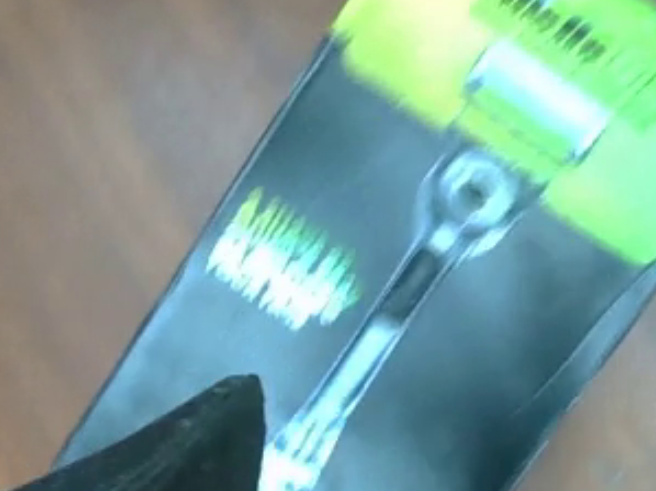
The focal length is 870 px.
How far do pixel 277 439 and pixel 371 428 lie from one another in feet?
0.076

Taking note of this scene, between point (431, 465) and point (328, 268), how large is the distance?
0.054 meters

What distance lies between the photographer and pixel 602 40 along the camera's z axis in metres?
0.195

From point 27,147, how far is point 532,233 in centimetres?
15.9

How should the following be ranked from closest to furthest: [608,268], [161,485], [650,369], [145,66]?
[161,485]
[608,268]
[650,369]
[145,66]

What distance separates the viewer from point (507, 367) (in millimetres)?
202

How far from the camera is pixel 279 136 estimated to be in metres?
0.209

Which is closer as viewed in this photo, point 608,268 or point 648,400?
point 608,268

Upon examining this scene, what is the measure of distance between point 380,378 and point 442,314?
0.021 metres

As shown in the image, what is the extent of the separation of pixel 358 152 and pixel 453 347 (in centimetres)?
5.1

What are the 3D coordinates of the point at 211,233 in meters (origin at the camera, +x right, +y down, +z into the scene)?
(-0.027, -0.003, 0.213)

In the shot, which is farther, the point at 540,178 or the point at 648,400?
the point at 648,400

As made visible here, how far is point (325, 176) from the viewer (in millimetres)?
207

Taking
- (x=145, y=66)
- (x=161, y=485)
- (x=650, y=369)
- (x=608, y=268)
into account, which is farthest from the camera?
(x=145, y=66)

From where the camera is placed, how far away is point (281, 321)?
0.691 ft

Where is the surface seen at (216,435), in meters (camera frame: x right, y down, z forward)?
(-0.016, 0.027, 0.125)

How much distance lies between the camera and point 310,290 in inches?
8.23

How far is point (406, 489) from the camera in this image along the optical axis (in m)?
0.207

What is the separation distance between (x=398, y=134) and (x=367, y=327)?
0.046 metres

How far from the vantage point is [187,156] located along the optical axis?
0.879 feet

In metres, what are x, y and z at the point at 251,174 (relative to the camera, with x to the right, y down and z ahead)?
(-0.017, -0.017, 0.210)

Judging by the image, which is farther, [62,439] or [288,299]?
[62,439]

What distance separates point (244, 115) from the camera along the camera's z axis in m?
0.264
